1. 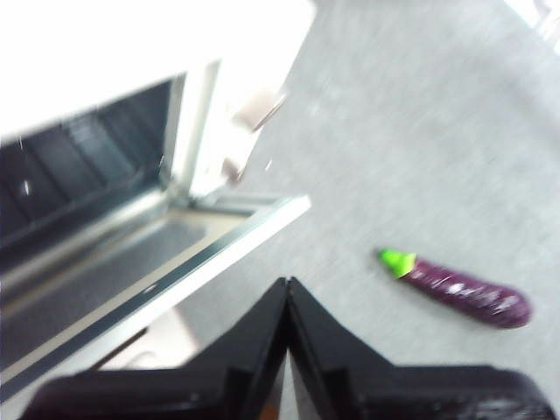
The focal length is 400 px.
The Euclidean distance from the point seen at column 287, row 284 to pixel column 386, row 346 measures 29.2 centimeters.
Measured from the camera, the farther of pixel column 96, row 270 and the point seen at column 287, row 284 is pixel column 96, row 270.
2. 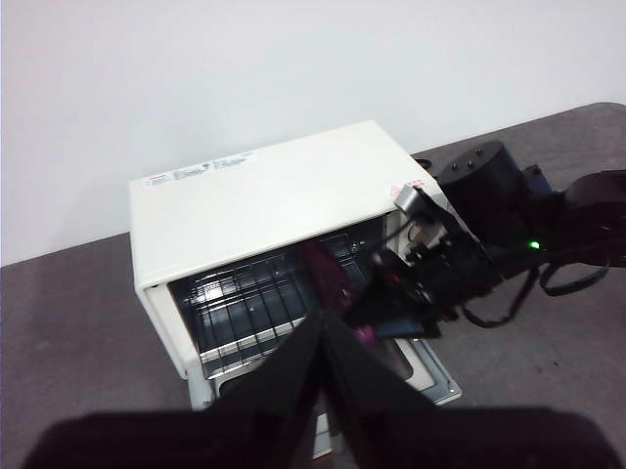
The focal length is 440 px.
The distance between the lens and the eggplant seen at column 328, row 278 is 57.3 centimeters.
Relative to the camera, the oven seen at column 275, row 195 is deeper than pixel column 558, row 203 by 17.7 centimeters.
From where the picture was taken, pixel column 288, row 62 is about 75.6 centimeters away.
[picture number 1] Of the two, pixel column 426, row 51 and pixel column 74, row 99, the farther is pixel column 426, row 51.
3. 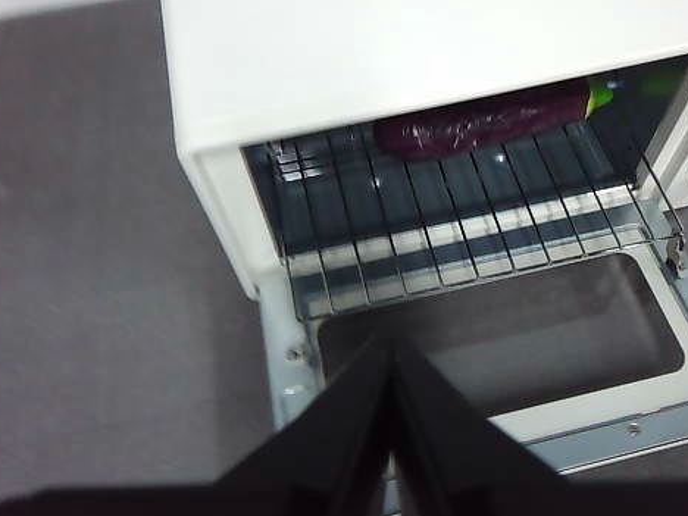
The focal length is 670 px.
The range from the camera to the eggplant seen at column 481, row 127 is 42.0 centimeters.
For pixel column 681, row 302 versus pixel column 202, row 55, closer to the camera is pixel column 202, row 55.
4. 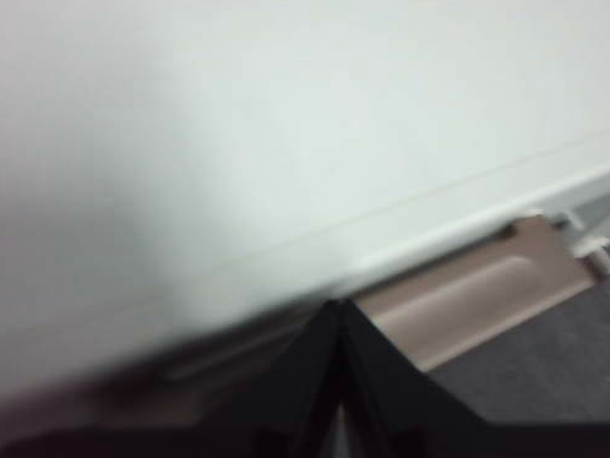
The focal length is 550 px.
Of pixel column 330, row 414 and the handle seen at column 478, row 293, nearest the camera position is pixel column 330, row 414.
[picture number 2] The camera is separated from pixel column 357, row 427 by 7.4 centimeters.
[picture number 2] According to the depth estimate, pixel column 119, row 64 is 67.1 centimeters from the camera.
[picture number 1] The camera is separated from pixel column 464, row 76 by 59.8 centimeters.
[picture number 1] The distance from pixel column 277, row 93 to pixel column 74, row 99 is 12.2 centimeters.
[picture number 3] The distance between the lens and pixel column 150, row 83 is 61.7 centimeters.
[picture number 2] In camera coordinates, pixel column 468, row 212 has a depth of 38.0 centimeters.
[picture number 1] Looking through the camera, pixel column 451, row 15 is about 65.7 centimeters away.
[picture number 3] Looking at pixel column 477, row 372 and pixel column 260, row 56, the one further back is pixel column 477, row 372.
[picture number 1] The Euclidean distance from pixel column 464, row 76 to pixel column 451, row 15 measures 13.4 centimeters.
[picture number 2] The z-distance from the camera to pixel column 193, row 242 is 48.3 centimeters.
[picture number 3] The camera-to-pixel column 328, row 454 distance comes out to 8.7 centimeters.
